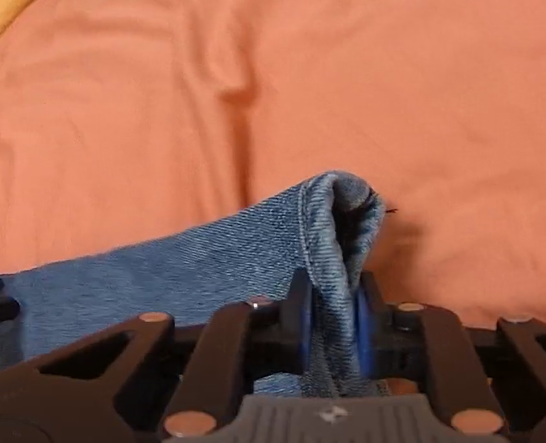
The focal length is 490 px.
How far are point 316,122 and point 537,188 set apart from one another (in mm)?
118

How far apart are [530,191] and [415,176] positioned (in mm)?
52

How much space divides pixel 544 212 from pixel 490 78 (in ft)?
0.242

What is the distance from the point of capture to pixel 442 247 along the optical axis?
0.612 feet

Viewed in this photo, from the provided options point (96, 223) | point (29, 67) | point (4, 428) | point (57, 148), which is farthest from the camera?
point (29, 67)

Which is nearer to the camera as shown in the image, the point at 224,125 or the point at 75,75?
the point at 224,125

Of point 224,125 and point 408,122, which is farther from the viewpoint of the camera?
point 224,125

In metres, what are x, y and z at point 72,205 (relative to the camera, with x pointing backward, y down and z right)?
(-0.349, -0.009, -0.155)

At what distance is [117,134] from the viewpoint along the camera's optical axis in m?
0.353

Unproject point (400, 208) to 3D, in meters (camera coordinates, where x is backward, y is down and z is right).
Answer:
(-0.204, -0.005, 0.055)

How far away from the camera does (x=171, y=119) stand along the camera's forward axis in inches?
12.63

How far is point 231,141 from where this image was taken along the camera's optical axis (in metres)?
0.272

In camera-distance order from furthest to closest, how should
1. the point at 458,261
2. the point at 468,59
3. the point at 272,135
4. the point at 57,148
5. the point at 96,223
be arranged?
the point at 57,148 → the point at 96,223 → the point at 272,135 → the point at 468,59 → the point at 458,261

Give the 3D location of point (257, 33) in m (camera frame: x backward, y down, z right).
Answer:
(-0.305, -0.124, -0.012)

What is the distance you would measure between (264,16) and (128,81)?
13.5 cm

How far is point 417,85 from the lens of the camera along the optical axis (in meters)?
0.224

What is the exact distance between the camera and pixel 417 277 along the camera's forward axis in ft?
0.615

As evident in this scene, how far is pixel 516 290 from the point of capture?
16.4 cm

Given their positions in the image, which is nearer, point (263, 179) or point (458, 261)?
point (458, 261)

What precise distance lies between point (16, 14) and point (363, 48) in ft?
2.352

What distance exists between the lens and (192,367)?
0.074m

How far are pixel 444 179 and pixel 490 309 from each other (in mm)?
61

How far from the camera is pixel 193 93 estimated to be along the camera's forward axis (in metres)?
0.305
